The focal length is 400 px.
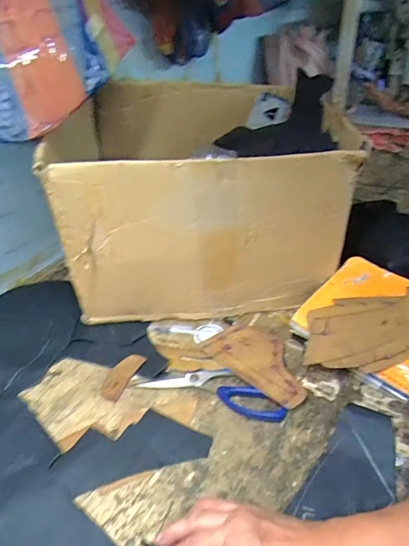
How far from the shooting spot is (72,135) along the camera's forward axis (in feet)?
2.317

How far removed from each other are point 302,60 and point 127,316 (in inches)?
42.14

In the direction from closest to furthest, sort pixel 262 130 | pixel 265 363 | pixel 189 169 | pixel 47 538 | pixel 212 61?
pixel 47 538 < pixel 189 169 < pixel 265 363 < pixel 262 130 < pixel 212 61

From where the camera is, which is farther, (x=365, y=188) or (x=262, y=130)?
(x=365, y=188)

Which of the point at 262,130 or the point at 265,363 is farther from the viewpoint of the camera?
the point at 262,130

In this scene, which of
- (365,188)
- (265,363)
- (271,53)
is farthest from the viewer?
(271,53)

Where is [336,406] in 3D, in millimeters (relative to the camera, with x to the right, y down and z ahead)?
(145, 147, 445)

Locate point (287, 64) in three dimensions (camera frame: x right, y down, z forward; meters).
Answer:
(0.268, -0.672, 1.307)

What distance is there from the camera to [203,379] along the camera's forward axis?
47.6 centimetres

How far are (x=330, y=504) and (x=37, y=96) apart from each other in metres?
0.486

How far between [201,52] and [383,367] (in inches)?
28.95

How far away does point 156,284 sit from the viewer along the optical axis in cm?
51.2

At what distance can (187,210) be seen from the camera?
17.48 inches

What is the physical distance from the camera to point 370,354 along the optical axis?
1.495 feet

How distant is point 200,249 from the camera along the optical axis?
47.2 cm

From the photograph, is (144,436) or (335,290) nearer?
(144,436)

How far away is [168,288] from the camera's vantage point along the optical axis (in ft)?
1.703

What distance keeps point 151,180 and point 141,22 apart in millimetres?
519

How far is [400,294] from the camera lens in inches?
19.97

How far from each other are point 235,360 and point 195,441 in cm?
10.8

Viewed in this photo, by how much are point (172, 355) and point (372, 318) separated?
249mm

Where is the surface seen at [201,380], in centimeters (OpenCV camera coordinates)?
(-0.4, 12.6, 47.6)

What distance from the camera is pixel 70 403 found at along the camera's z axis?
1.530ft
